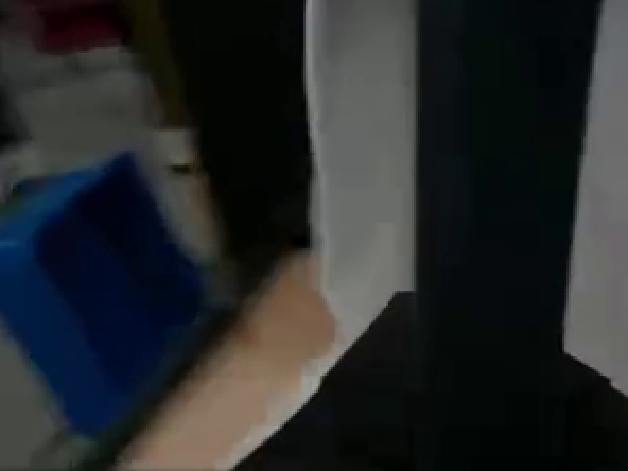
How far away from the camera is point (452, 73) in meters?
0.048

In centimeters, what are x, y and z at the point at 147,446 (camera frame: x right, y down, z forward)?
(-11.7, 15.0, 50.8)

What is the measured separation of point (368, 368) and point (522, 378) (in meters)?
0.024

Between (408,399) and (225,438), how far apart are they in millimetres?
455

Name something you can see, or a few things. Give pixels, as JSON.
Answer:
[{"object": "hanger", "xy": [516, 134]}]

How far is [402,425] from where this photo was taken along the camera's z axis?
0.064 meters

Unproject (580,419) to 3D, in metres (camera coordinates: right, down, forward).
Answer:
(0.026, 0.018, 0.065)

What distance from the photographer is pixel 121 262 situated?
1.580m

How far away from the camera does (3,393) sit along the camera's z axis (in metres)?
2.036

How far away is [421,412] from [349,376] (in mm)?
13

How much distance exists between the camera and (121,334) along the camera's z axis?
5.069 feet

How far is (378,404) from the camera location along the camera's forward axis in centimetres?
6.9

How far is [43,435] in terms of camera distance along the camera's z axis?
1.818 meters

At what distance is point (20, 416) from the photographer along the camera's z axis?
1.919 m
